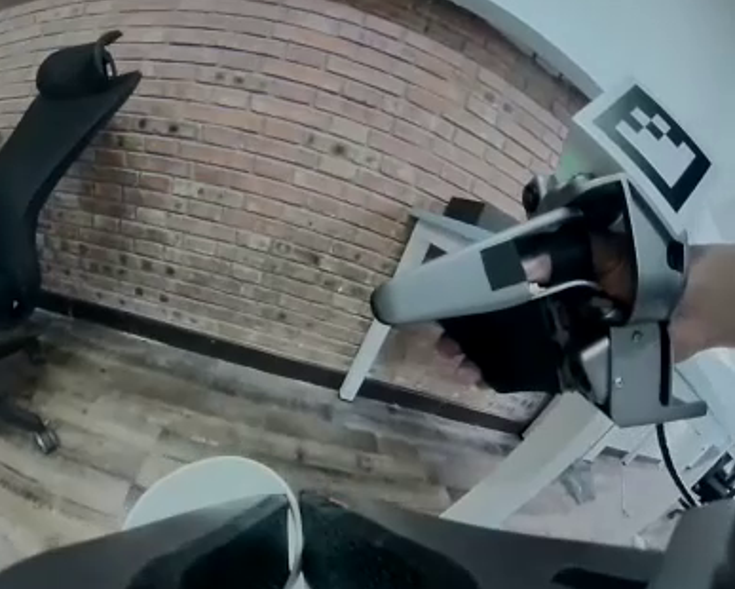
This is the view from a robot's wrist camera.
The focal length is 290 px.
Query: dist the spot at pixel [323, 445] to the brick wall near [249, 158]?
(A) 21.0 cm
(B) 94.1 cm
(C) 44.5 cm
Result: (B)
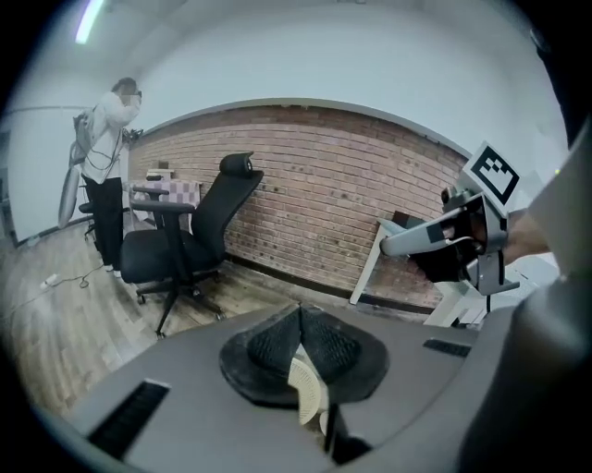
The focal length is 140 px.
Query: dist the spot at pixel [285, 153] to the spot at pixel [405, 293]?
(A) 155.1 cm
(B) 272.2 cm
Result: (A)
